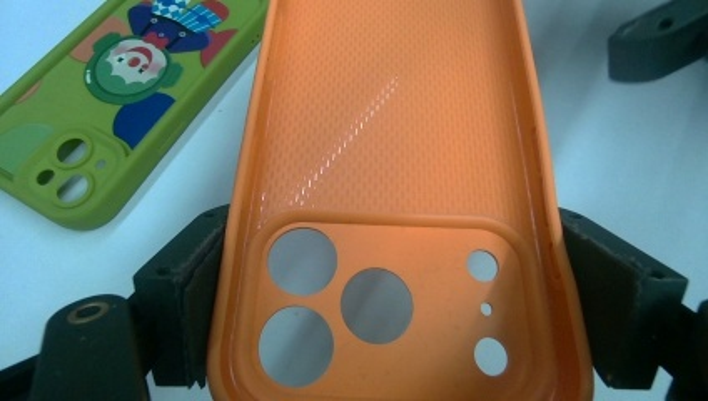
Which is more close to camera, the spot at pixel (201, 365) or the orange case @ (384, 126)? The spot at pixel (201, 365).
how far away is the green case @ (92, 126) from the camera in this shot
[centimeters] 16.1cm.
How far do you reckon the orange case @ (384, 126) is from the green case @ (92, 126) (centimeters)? 14.5cm.
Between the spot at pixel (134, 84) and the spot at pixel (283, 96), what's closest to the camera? The spot at pixel (283, 96).
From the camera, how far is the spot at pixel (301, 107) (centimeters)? 9.2cm.
